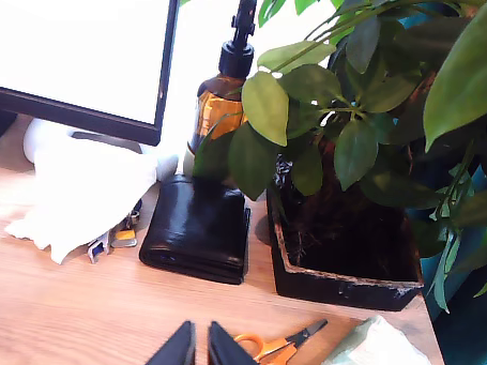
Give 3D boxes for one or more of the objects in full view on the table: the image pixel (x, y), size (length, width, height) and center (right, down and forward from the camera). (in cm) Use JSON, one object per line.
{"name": "crumpled plastic packet", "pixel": [85, 187], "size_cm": [10.5, 10.4, 6.7], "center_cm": [-14.6, 1.3, 43.0]}

